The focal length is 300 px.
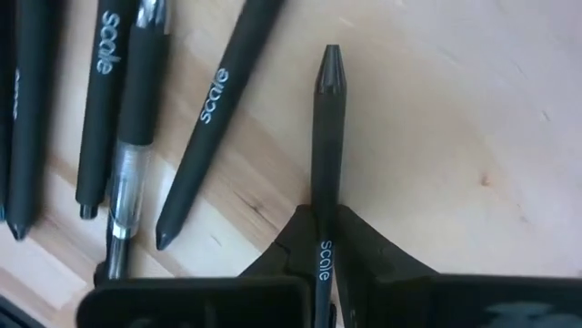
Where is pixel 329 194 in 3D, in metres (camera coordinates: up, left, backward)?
(-0.009, -0.012, -0.093)

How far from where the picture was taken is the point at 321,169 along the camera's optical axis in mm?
89

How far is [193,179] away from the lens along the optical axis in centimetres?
9.6

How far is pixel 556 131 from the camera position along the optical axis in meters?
0.09

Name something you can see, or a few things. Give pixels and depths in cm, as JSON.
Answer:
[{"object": "barrel", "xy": [325, 205], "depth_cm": 9.4}]

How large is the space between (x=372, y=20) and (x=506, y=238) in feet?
0.28

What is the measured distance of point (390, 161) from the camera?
0.314 feet

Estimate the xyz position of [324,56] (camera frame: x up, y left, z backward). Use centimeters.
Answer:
(3.1, -0.9, -8.3)

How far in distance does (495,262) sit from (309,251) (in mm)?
79

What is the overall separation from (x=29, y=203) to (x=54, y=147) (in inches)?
1.15

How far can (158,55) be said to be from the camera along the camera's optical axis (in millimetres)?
85

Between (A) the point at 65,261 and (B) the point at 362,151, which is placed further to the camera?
(A) the point at 65,261

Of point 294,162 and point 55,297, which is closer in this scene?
point 294,162

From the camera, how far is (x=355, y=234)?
0.08 m

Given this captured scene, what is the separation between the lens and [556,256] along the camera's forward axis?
0.331 feet

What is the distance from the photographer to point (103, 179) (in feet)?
0.34

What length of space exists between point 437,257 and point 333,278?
4.0cm

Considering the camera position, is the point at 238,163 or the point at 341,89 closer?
the point at 341,89
